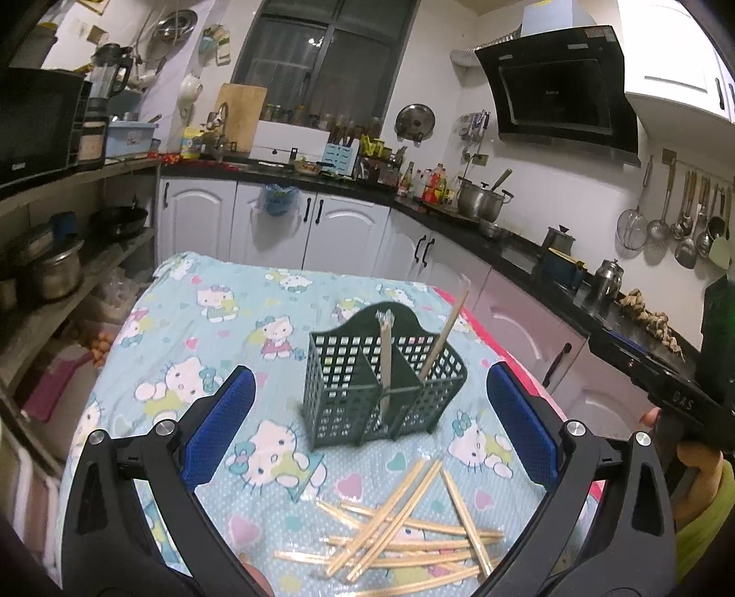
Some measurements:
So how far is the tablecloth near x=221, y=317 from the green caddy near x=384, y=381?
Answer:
Around 340 mm, point to point.
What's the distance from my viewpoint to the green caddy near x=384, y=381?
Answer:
271 mm.
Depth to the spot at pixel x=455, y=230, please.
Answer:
I'd say 997 mm.
